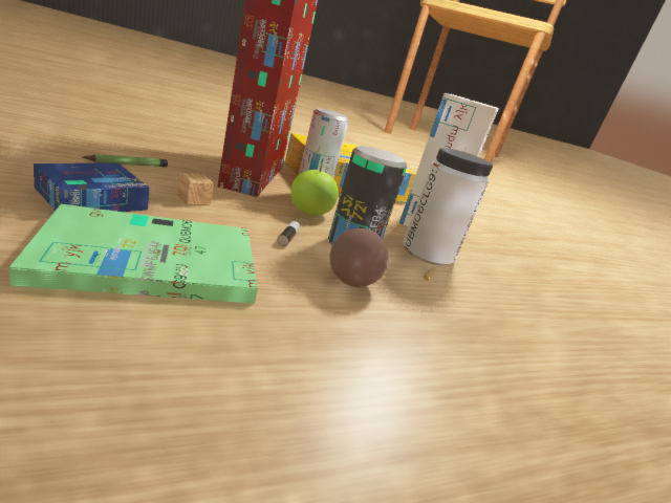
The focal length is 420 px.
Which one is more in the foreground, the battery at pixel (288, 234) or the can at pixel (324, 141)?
battery
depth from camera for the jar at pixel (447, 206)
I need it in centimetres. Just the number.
51.5
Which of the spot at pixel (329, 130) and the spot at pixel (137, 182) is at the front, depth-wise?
spot at pixel (137, 182)
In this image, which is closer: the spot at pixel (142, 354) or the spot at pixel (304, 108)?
spot at pixel (142, 354)
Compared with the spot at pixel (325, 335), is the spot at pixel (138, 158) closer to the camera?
No.
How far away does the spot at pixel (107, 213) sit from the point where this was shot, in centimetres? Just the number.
41.4
